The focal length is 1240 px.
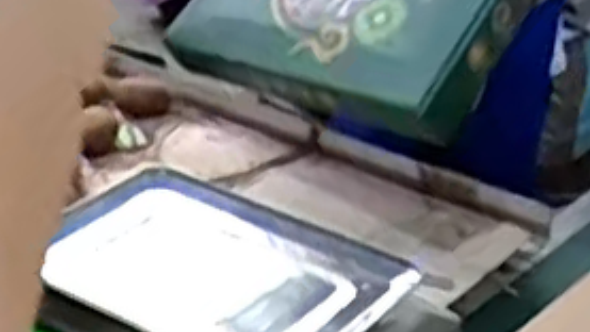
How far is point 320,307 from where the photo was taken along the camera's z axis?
1083 millimetres

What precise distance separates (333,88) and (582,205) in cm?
47.2

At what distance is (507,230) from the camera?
1.420m

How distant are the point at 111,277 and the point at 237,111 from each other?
53.0 centimetres

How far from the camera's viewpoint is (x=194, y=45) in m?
1.447

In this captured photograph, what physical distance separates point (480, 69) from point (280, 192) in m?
0.318

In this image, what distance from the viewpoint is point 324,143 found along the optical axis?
150.7cm

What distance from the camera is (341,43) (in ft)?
4.369

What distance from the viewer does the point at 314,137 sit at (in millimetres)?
1508

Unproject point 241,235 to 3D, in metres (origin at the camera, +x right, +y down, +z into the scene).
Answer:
(-0.049, 0.064, 1.145)

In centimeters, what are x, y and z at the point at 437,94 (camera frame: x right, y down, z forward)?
(14.6, -7.3, 126.4)

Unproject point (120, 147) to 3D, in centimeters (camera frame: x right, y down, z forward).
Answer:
(-21.0, -2.2, 149.5)

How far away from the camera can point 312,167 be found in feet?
4.882

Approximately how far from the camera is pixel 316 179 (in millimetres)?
1469

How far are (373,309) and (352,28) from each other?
352 mm

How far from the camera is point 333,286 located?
3.535ft

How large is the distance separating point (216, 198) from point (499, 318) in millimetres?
375
